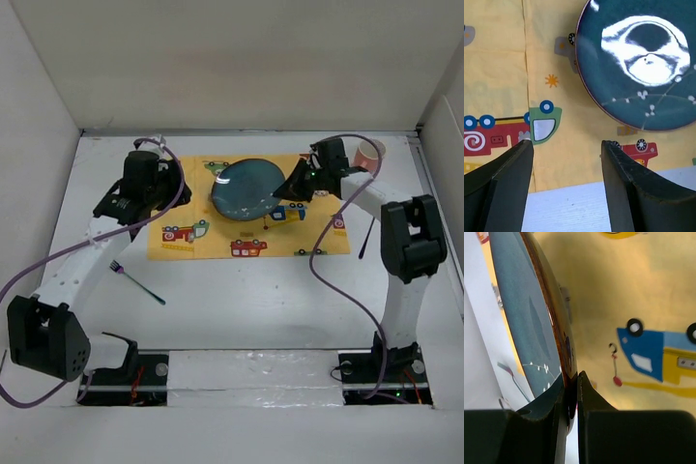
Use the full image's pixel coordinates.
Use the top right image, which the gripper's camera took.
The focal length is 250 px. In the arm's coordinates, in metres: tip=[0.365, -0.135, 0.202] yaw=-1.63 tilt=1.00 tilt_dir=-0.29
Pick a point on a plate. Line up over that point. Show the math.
Plate: pixel (655, 48)
Going straight down, the gripper lands at: (522, 139)
Gap right in the picture ≈ 0.168 m
Gap up in the picture ≈ 0.122 m
Picture right, in the arm's axes = (cos(yaw), sin(yaw)) = (cos(-1.63), sin(-1.63)) = (-0.059, -0.998)
Picture up, in the arm's axes = (-sin(yaw), cos(yaw)) = (0.998, -0.059)
Move = gap right × picture right + gap up × picture up = 0.168 × (-0.059, -0.998) + 0.122 × (0.998, -0.059) = (0.112, -0.175) m
Goal = tip + move = (0.365, -0.135) + (0.112, -0.175) = (0.477, -0.310) m
Distance to move = √(0.112² + (-0.175)²) = 0.208 m
Lined up already (within 0.02 m)? 0.208 ≥ 0.02, so no
